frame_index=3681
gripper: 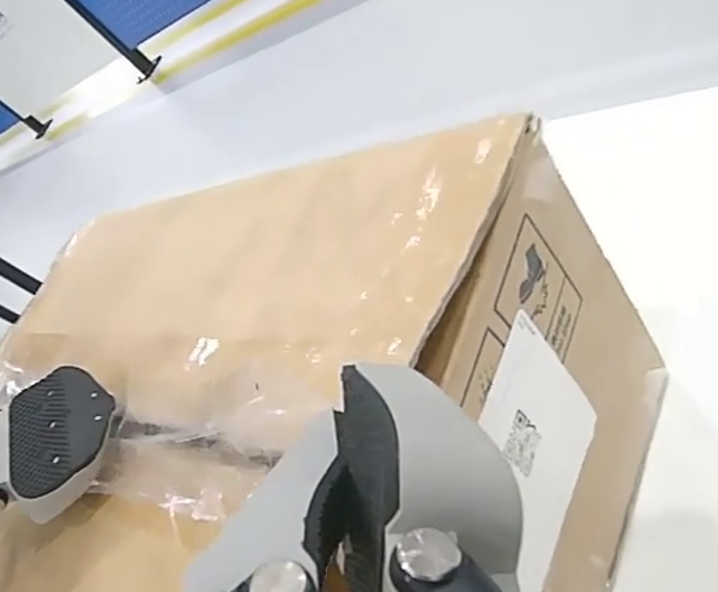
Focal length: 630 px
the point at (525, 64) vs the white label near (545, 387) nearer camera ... the white label near (545, 387)
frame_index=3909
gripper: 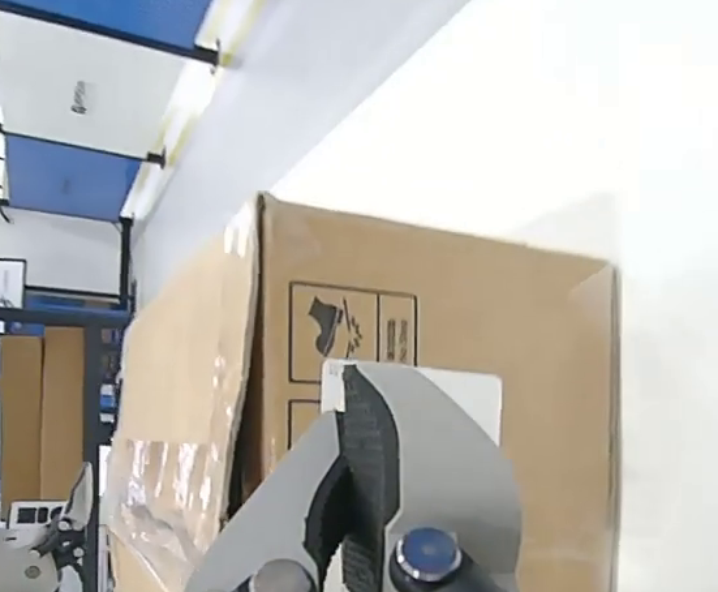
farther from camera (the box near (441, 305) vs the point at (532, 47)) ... the point at (532, 47)
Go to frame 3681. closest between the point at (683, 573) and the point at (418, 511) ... the point at (418, 511)
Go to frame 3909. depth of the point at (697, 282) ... 236 mm
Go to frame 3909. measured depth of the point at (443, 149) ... 414 mm
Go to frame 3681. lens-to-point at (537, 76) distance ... 1464 mm
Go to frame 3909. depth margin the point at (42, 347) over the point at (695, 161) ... 754 mm
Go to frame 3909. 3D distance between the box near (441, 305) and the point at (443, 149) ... 210 mm
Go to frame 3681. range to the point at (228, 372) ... 225 mm
